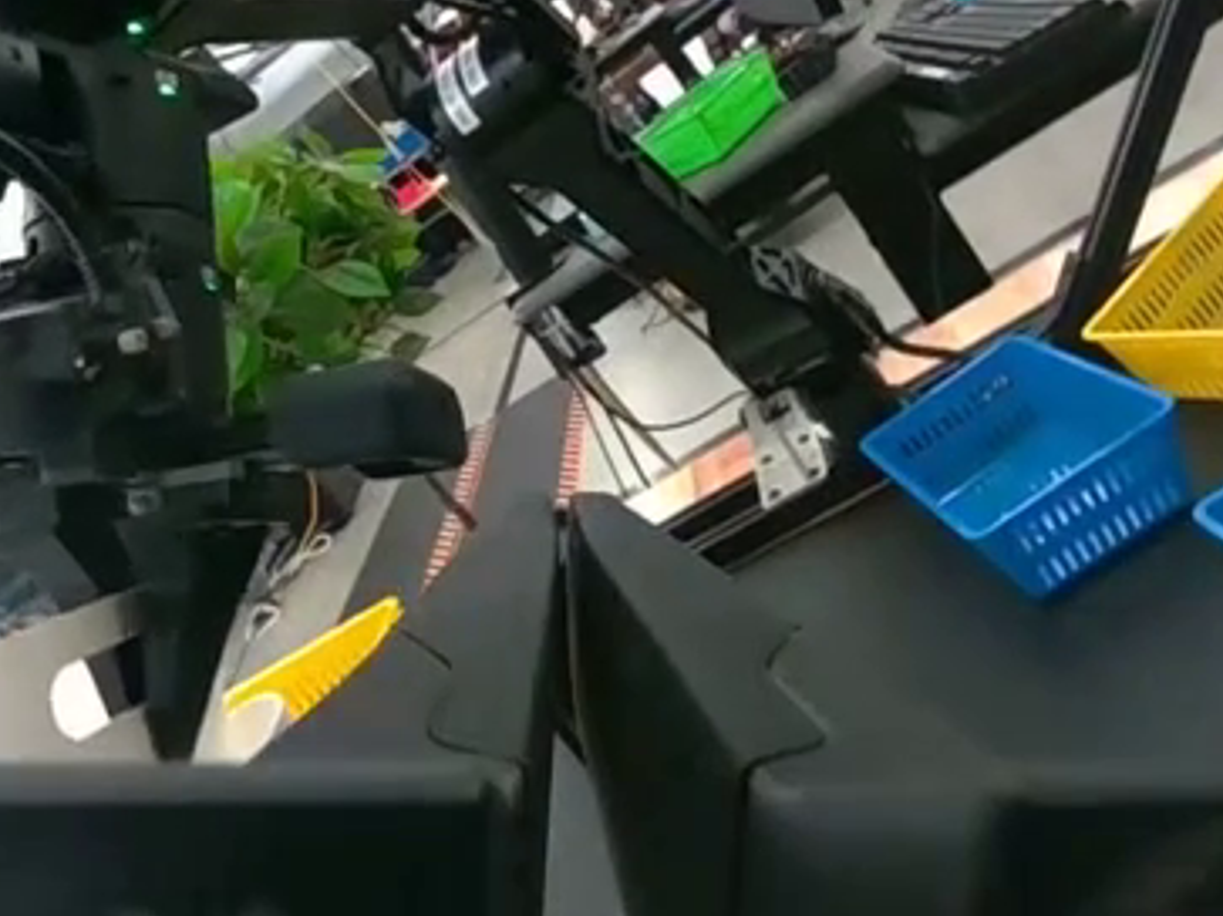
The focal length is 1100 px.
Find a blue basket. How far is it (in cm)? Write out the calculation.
Location: (1032, 449)
Endpoints: (948, 526), (1143, 388)
Size in the image = sqrt((1143 - 948)^2 + (526 - 388)^2) = 239 px
Actual size ≈ 12.9 cm
Distance = focal length * actual size / size in the image = 1100 * 12.9 / 239 = 59.4 cm
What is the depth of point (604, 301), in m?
1.143
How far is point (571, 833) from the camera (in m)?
0.605
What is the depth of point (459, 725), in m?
0.062
